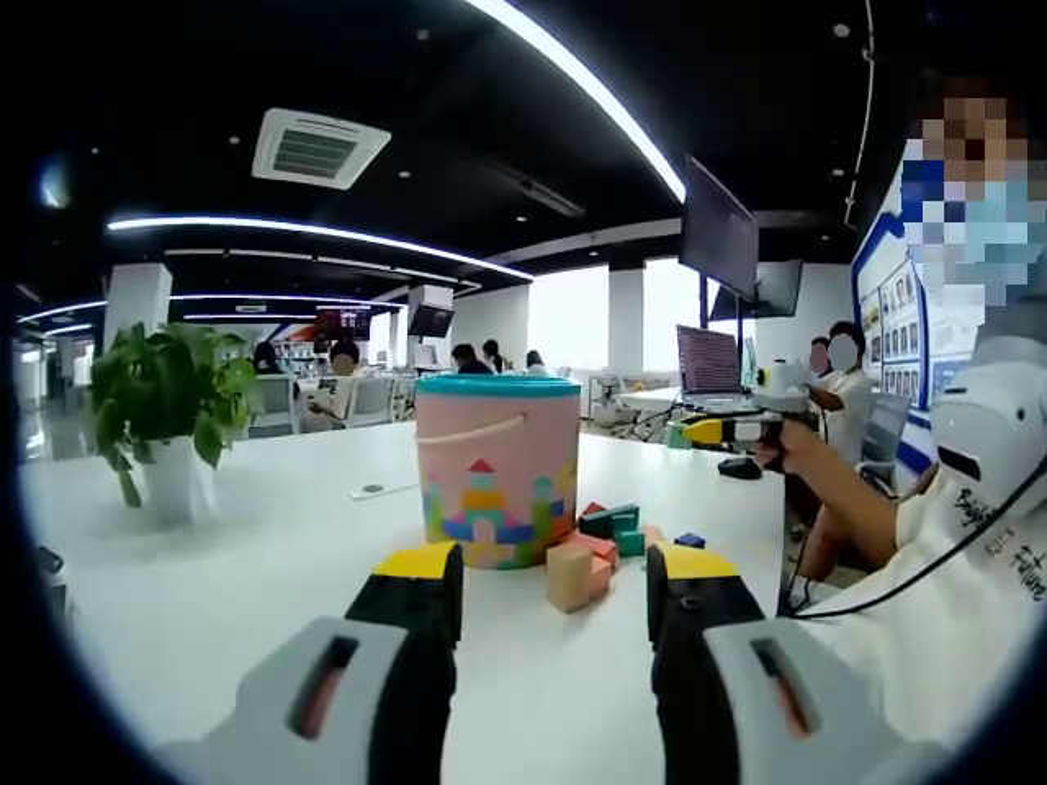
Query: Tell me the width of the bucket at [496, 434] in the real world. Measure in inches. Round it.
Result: I'd say 7 inches.
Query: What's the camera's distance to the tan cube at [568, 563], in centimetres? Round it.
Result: That's 27 centimetres.
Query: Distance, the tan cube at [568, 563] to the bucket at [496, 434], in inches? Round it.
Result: Close to 5 inches.
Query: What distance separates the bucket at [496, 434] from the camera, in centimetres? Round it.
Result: Roughly 32 centimetres from the viewpoint.
